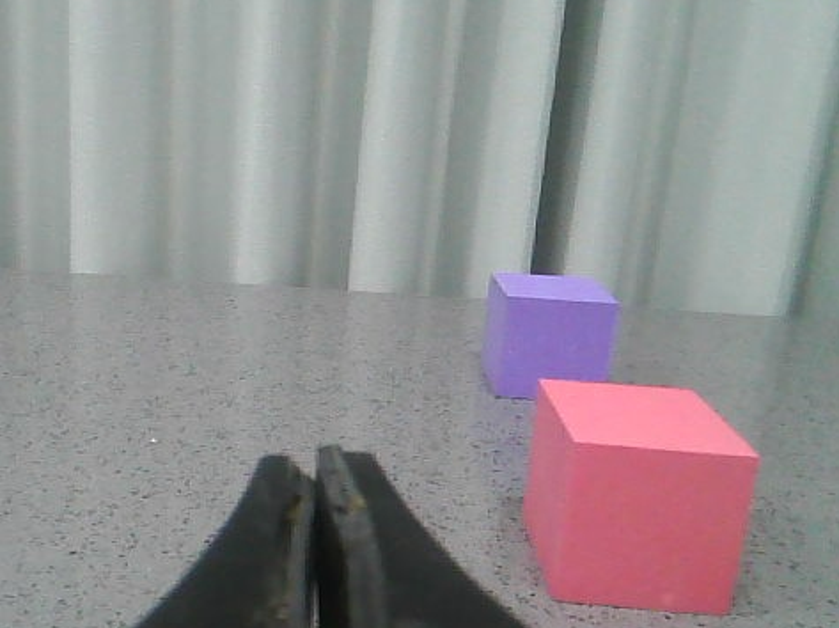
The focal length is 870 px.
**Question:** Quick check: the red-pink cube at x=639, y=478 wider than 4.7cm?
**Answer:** yes

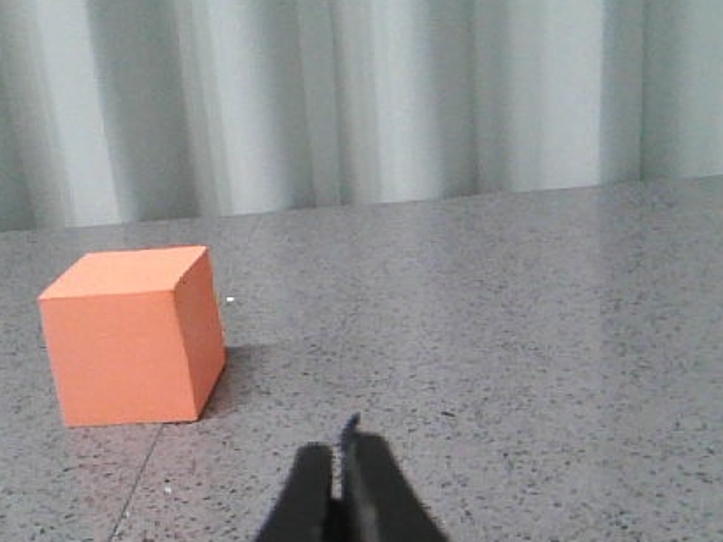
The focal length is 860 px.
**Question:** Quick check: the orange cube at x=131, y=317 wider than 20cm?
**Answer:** no

